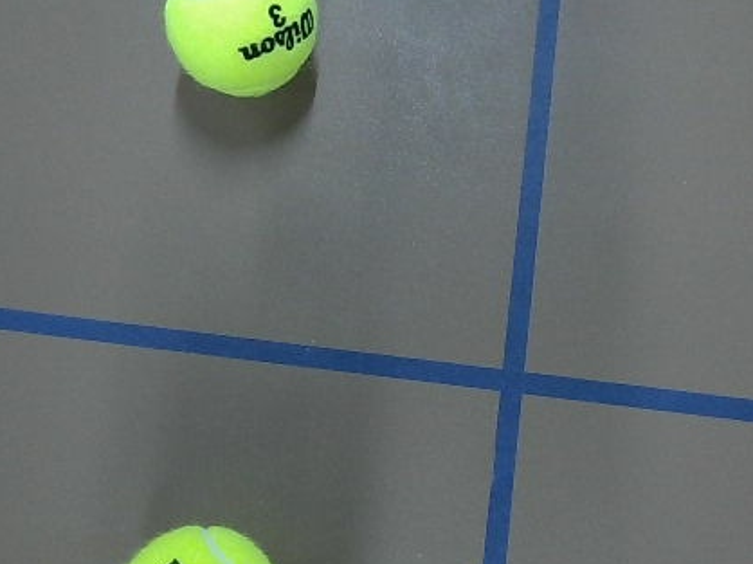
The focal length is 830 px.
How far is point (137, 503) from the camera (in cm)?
38.2
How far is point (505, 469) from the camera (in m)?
0.379
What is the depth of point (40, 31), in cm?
42.4
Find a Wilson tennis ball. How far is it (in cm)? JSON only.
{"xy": [238, 4], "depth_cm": 35.3}
